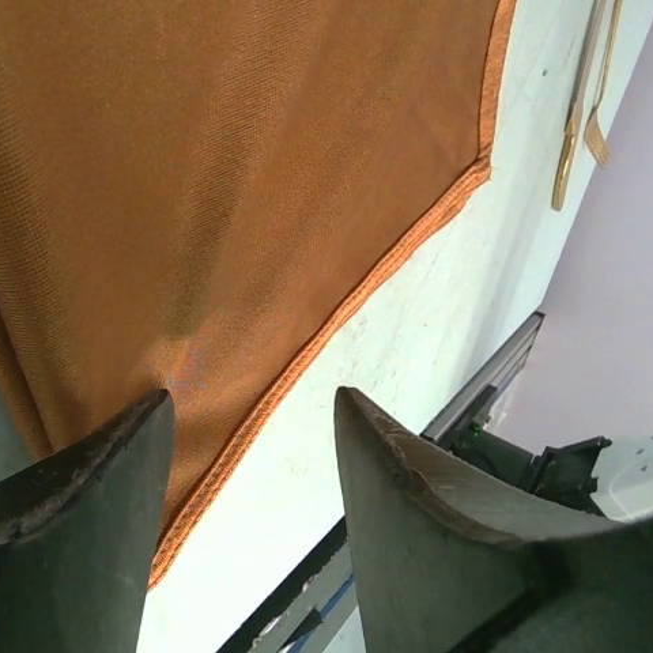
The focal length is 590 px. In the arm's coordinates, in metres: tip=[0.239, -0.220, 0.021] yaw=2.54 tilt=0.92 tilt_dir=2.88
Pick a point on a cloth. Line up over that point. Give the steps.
Cloth: at (181, 163)
Going straight down, the gripper lands at: (197, 375)
Offset right in the picture: about -0.003 m
Offset up in the picture: about 0.059 m
Picture right, in the arm's axes = (cos(yaw), sin(yaw)) = (cos(2.54), sin(2.54)) = (-0.824, 0.566)
Picture up, in the arm's axes = (-sin(yaw), cos(yaw)) = (-0.566, -0.824)
Move = offset right * picture right + offset up * picture up = -0.003 * (-0.824, 0.566) + 0.059 * (-0.566, -0.824) = (-0.031, -0.050) m
New position = tip + move = (0.239, -0.220) + (-0.031, -0.050) = (0.208, -0.270) m
Length of the move = sqrt((-0.031)^2 + (-0.050)^2) = 0.059 m
Lined up before moving (within 0.02 m)? 0.059 >= 0.02, so no
